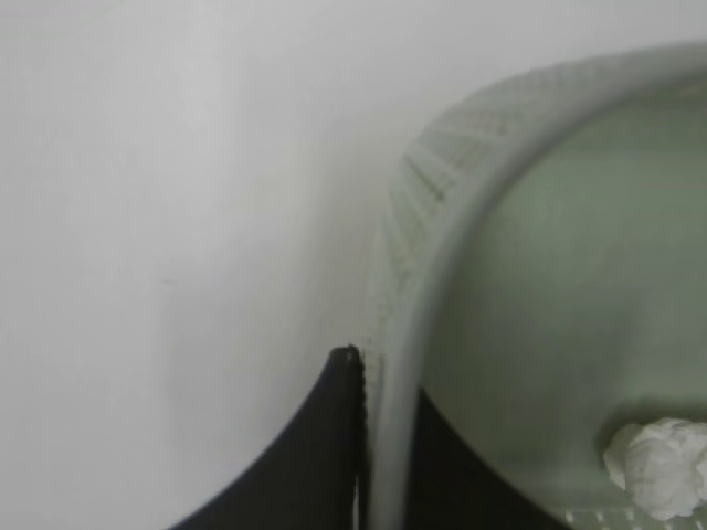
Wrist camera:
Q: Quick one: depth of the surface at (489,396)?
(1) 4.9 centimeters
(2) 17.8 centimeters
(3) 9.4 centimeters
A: (2) 17.8 centimeters
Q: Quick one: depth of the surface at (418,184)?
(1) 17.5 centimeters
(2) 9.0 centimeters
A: (1) 17.5 centimeters
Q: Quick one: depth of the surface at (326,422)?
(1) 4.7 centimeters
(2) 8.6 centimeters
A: (2) 8.6 centimeters
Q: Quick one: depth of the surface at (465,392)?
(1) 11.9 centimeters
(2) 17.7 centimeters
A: (2) 17.7 centimeters
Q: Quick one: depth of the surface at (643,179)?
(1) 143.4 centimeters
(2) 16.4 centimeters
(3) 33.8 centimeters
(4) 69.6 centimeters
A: (2) 16.4 centimeters
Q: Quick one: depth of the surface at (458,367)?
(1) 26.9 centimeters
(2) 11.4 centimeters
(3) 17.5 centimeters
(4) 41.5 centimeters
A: (3) 17.5 centimeters
